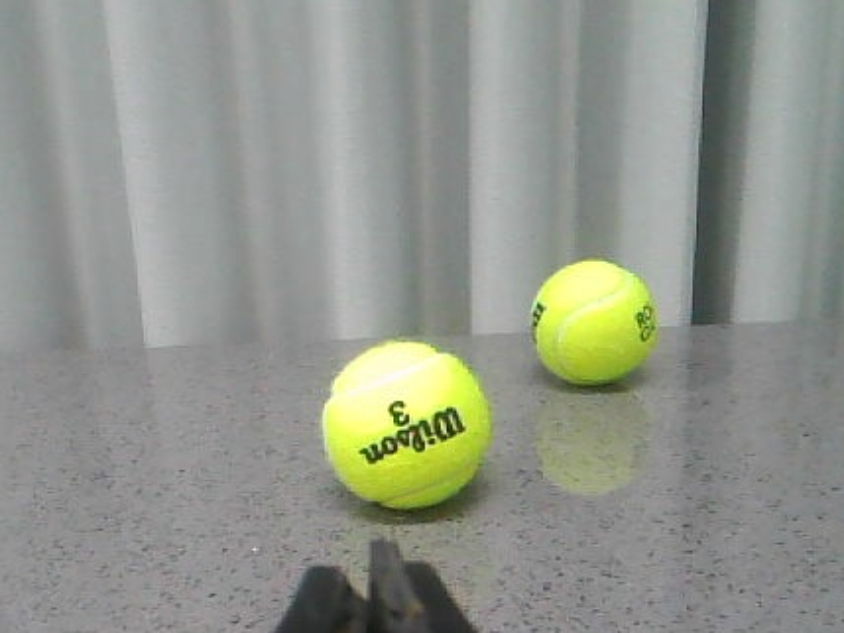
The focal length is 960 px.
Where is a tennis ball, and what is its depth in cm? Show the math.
Position in the image: (408, 427)
Edges: (377, 501), (435, 349)
Size in pixels = sqrt((435 - 377)^2 + (501 - 349)^2) = 163 px
Physical size ≈ 6.5 cm
Distance from the camera = focal length * physical size / size in pixels = 960 * 6.5 / 163 = 38.3 cm
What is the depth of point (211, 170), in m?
0.654
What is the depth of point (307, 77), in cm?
62.3
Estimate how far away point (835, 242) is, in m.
0.663
